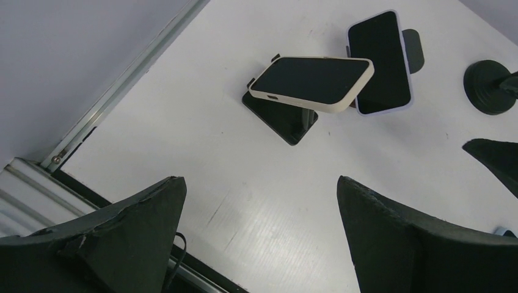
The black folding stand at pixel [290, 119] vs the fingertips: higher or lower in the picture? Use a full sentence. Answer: In the picture, the black folding stand at pixel [290, 119] appears higher than the fingertips.
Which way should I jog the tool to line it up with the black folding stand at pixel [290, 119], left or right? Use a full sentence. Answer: To bring the tool in line with the black folding stand at pixel [290, 119], nudge it right.
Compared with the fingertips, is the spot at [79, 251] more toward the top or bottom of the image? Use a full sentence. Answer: The spot at [79, 251] is closer to the bottom edge than the fingertips.
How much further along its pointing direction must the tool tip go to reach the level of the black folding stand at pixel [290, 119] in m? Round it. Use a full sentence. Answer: Projected onto the approach axis, the distance from the fingertips to the black folding stand at pixel [290, 119] comes to 0.22 m.
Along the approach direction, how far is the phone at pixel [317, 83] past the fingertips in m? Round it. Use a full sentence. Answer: For the fingertips to be even with the phone at pixel [317, 83], the arm must advance 0.16 m.
